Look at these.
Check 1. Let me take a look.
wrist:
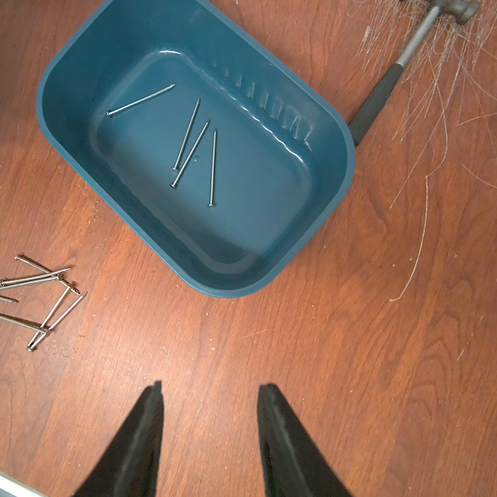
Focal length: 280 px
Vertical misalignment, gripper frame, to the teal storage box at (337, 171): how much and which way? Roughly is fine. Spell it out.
Up forty millimetres.

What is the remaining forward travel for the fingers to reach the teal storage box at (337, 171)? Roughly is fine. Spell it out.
One hundred fifty-four millimetres.

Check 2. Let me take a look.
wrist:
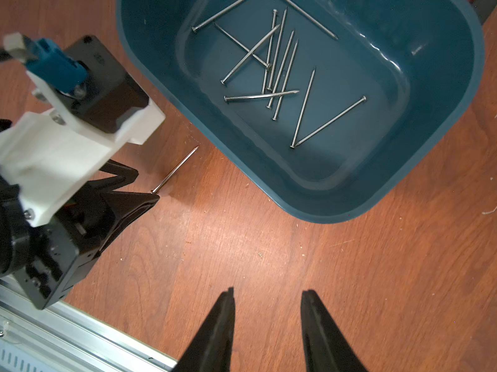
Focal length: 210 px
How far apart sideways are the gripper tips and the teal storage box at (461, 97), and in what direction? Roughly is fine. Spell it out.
Right one hundred thirteen millimetres.

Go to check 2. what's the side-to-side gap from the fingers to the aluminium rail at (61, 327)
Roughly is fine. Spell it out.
Left two hundred seventy-three millimetres.

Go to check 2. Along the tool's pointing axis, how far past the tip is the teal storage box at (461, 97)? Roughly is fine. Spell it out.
Seventy-five millimetres.

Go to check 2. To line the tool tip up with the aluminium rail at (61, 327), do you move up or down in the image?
Down.

